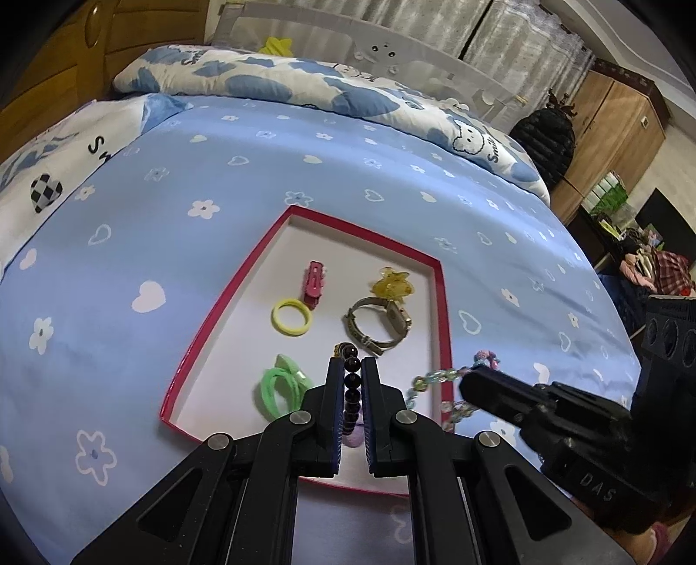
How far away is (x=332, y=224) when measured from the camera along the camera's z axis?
33.7 cm

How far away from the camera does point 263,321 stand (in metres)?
0.235

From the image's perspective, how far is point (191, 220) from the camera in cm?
28.4

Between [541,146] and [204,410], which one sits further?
[541,146]

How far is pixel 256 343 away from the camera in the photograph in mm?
219

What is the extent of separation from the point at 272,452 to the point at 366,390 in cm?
4.2

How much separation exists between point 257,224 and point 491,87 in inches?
67.16

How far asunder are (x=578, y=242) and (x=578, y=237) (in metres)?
0.044

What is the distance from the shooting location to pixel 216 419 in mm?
165

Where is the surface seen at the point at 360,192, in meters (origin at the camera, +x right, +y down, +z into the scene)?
(0.015, -0.182, 0.440)

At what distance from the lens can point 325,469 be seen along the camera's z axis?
65 millimetres

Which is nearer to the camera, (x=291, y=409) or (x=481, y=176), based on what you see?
(x=291, y=409)

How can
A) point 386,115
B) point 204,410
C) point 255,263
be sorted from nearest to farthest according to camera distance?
point 204,410 < point 255,263 < point 386,115

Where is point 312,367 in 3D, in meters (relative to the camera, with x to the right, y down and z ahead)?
(-0.034, 0.060, 0.223)

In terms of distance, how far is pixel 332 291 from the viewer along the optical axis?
0.938ft

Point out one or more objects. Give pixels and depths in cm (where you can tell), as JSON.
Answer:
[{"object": "yellow ring-shaped band", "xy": [292, 320]}, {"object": "dark beaded bracelet", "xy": [351, 378]}, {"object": "shallow red-edged box", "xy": [442, 313], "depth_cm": 29.1}, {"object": "blue-and-white cartoon quilt", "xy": [305, 87], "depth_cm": 66.6}, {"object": "wristwatch", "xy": [379, 324], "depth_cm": 27.8}, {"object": "light blue sheet", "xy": [218, 174], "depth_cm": 35.5}]

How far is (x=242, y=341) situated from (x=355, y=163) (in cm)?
44.4

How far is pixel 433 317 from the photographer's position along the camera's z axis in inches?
11.98
